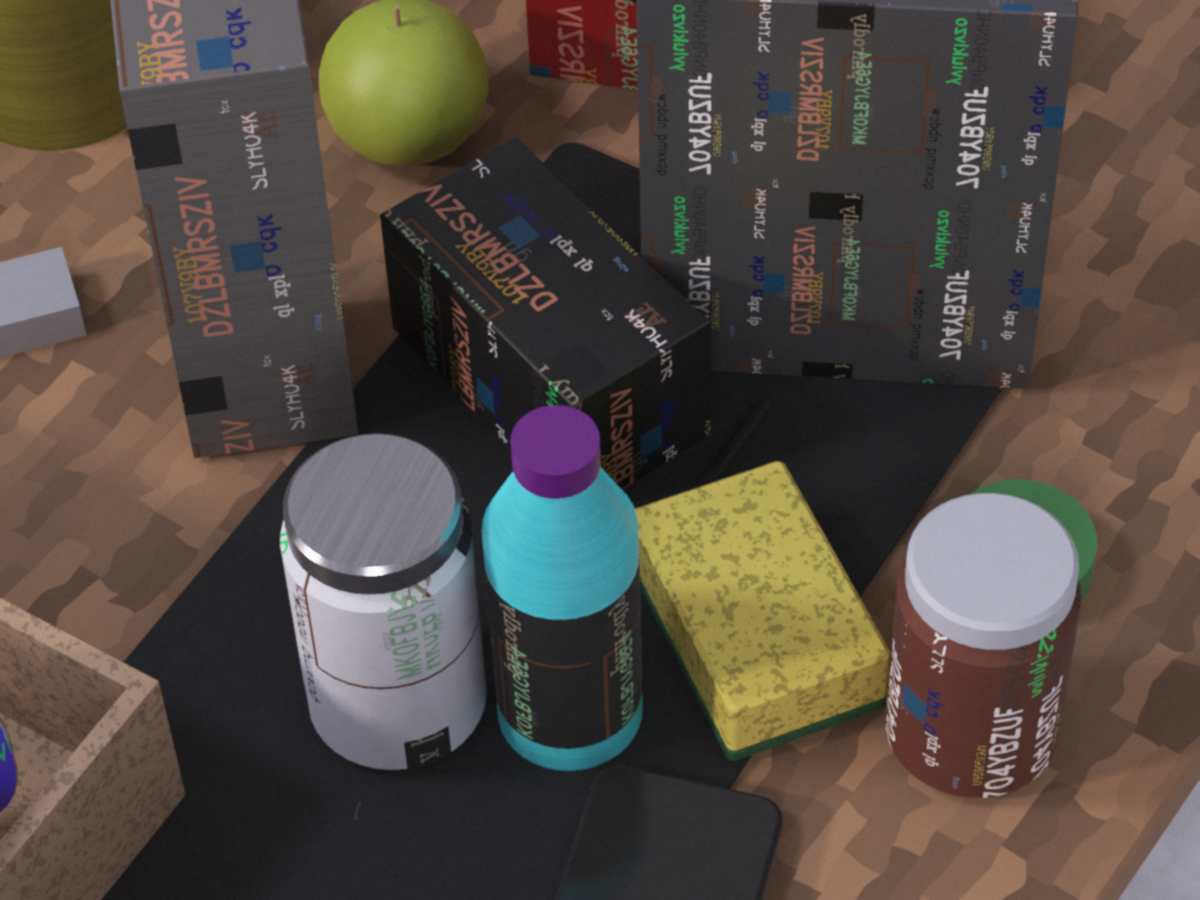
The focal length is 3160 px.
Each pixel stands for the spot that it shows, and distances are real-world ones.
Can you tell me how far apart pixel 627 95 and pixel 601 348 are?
22.0 cm

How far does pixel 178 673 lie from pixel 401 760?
101 millimetres

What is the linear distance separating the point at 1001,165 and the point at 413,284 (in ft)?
0.79

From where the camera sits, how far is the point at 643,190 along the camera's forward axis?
47.48 inches

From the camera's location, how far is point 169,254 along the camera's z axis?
3.839 ft

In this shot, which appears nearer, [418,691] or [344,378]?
[418,691]

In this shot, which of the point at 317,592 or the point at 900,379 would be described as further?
the point at 900,379

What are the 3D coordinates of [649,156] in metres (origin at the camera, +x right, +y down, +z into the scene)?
(0.019, -0.111, 1.191)

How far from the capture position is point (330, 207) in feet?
4.44

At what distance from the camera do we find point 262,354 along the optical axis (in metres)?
1.22

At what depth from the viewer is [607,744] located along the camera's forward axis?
1.16m

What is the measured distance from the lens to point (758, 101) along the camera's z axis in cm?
116.2

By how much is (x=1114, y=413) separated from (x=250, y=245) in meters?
0.36

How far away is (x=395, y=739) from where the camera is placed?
45.28 inches

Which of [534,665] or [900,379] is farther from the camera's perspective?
[900,379]

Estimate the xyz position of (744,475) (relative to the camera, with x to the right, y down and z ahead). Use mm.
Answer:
(55, 10, 1209)

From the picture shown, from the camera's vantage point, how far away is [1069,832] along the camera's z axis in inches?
45.39
